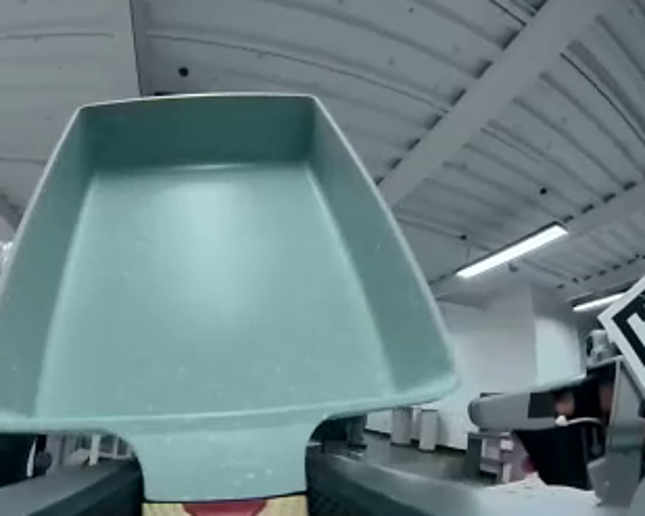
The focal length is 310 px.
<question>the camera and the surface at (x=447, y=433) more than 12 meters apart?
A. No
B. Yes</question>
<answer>A.</answer>
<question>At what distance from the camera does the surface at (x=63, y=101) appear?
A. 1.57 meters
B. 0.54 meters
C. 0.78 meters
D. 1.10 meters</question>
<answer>A.</answer>
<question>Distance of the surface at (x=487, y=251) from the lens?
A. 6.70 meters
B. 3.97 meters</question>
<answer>B.</answer>
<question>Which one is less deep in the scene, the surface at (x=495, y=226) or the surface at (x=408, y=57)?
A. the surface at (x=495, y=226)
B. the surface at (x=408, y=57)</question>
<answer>B.</answer>
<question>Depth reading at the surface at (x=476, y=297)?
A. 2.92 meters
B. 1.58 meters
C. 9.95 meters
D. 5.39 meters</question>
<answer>D.</answer>
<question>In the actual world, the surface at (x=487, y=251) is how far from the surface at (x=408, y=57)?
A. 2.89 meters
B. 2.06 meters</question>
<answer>A.</answer>
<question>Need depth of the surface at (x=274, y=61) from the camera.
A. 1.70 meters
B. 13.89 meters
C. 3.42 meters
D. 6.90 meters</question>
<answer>A.</answer>
